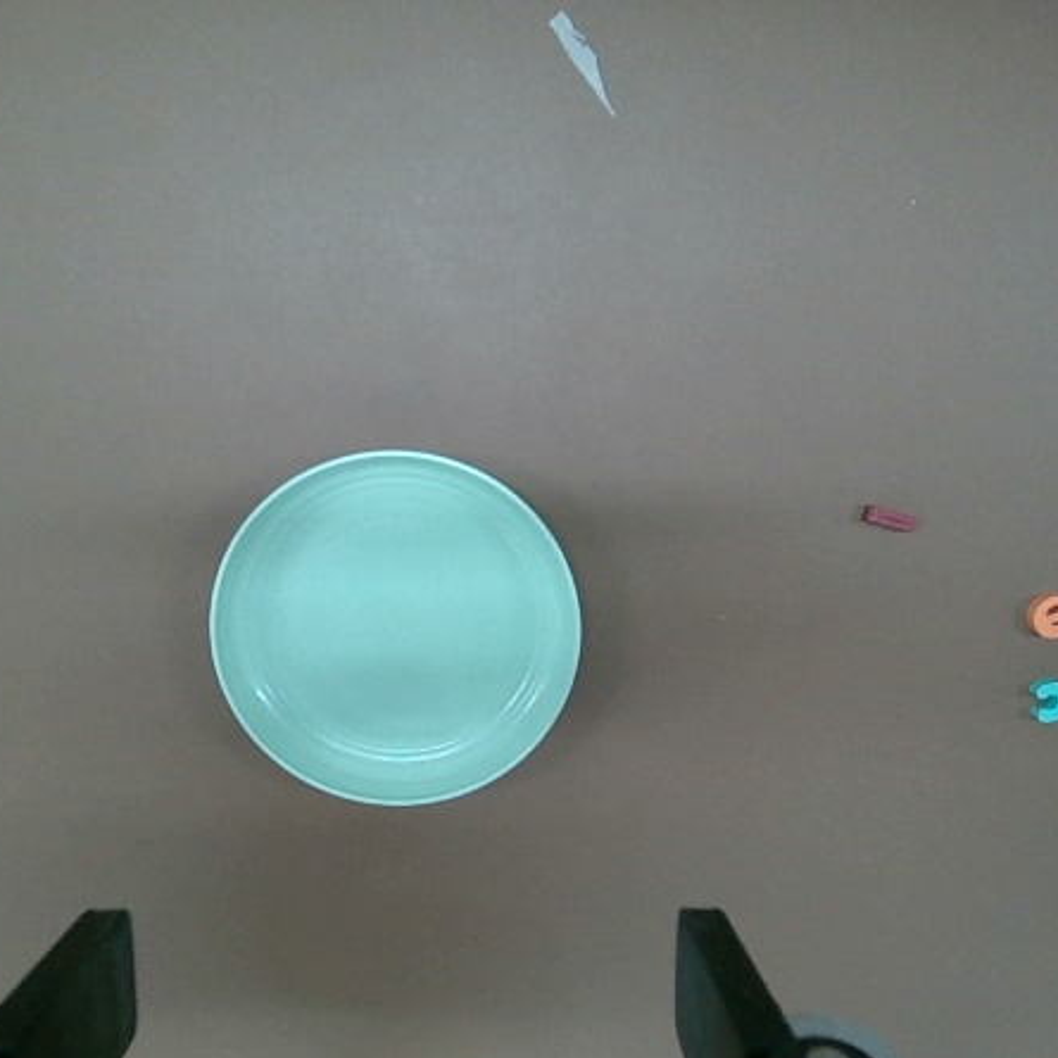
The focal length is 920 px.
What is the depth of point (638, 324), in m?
0.478
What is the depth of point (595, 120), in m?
0.454
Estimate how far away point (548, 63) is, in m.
0.448
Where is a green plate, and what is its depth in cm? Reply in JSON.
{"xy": [393, 605], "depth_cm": 50.5}
